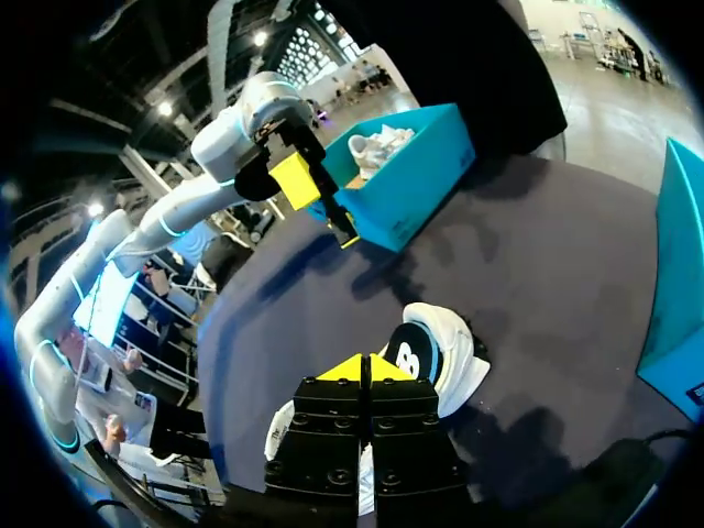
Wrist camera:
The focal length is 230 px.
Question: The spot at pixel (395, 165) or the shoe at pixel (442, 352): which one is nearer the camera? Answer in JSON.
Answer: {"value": "shoe at pixel (442, 352)"}

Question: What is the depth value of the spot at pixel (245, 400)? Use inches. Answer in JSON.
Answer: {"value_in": 14.9}

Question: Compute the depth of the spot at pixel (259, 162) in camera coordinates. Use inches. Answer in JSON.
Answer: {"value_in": 8.5}

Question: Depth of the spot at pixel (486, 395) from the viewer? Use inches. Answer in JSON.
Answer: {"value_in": 7.8}

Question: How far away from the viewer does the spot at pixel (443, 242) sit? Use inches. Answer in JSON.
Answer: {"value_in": 14.0}

